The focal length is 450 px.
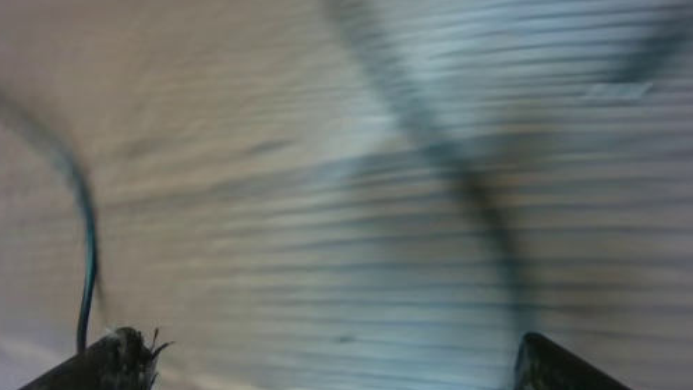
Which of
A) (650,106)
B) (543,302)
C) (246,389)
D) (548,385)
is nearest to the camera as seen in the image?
(548,385)

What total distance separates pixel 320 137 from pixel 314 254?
52 millimetres

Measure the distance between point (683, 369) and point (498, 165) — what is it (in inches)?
3.88

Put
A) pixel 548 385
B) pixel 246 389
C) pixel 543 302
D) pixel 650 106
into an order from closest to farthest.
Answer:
1. pixel 548 385
2. pixel 650 106
3. pixel 543 302
4. pixel 246 389

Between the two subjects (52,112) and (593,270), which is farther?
(52,112)

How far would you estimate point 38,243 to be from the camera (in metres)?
0.257

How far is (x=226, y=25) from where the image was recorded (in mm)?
193

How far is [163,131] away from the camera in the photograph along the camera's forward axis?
0.703 ft

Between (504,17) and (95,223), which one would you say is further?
(95,223)

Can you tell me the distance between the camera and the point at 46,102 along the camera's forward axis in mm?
234

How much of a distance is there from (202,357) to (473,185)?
16.3 centimetres

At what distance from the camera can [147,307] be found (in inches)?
9.46

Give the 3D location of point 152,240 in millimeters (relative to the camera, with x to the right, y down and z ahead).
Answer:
(-99, 23, 230)

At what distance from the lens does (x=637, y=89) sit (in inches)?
5.99

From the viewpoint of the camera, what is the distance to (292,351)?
217 mm

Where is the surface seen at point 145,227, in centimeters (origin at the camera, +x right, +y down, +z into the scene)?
(-10.3, 1.7, 22.9)

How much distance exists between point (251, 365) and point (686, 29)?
8.81 inches

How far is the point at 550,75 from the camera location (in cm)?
15.9

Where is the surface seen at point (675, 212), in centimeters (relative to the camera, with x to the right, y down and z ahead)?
(11.2, 0.6, 15.6)

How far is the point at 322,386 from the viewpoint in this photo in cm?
21.5

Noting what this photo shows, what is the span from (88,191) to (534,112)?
0.720 feet

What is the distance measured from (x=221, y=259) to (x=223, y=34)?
0.105m

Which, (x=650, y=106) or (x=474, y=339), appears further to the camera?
(x=474, y=339)
